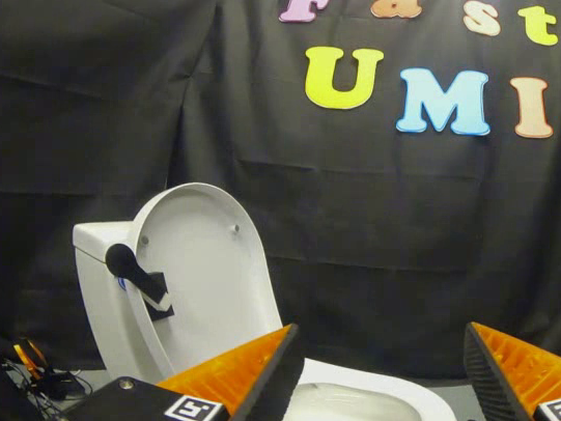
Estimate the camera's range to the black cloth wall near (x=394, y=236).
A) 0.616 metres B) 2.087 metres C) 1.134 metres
C)
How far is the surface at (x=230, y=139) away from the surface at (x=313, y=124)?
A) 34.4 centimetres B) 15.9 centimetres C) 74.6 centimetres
A)
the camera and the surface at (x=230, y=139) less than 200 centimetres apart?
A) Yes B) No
A)
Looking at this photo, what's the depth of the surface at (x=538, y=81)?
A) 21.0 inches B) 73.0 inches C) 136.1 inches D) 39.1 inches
D)
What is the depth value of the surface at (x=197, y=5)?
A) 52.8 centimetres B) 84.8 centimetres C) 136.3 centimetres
C)
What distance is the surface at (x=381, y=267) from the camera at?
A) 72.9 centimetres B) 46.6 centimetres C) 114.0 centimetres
C)
